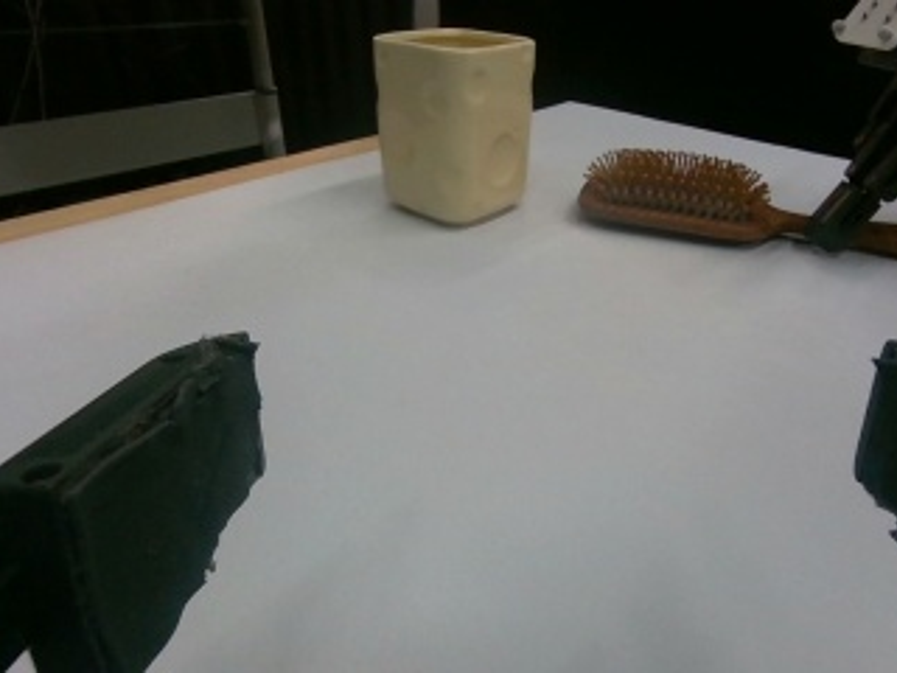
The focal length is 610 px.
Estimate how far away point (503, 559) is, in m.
0.191
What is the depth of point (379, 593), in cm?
17.9
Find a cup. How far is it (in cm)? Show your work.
Location: (455, 124)
Opposite edges: (379, 127), (528, 127)
Apparent size = 528 - 379 = 149 px
Physical size ~ 9.7 cm
Depth = focal length * physical size / apparent size = 610 * 9.7 / 149 = 39.7 cm
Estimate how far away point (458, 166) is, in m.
0.379
